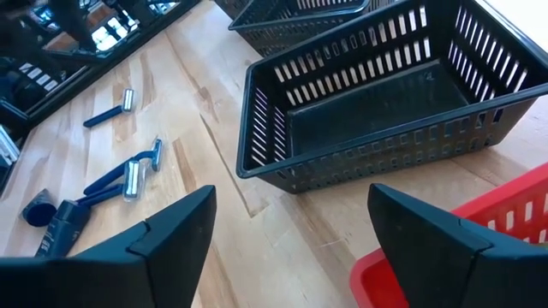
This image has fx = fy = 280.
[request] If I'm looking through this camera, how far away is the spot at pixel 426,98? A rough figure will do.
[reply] 20 cm from the camera.
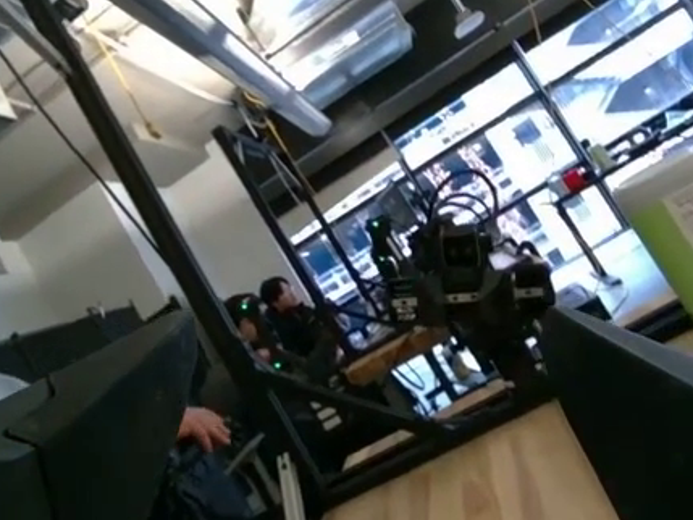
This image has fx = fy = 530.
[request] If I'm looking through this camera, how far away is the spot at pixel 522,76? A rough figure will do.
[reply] 429 cm from the camera.
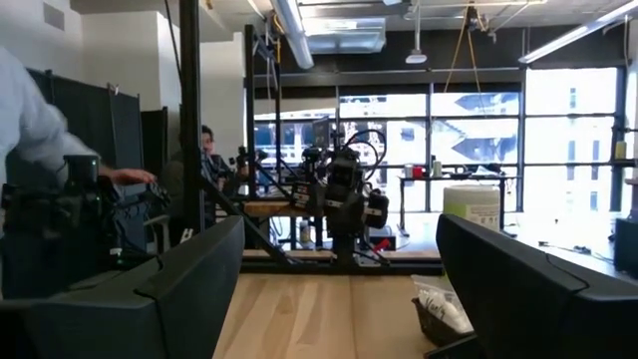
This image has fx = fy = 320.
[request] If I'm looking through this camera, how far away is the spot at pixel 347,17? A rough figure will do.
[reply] 361 cm from the camera.
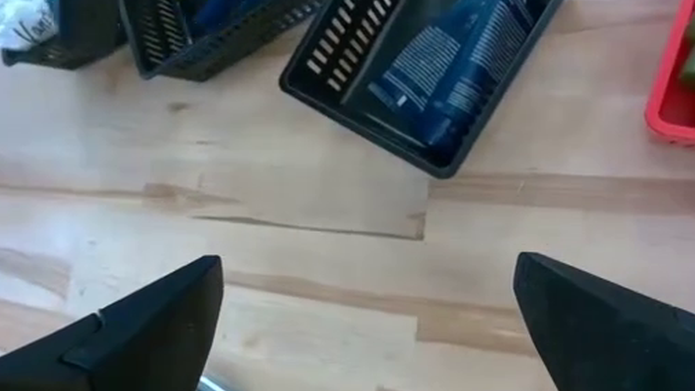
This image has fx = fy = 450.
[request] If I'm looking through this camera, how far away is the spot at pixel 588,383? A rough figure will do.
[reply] 9 cm from the camera.
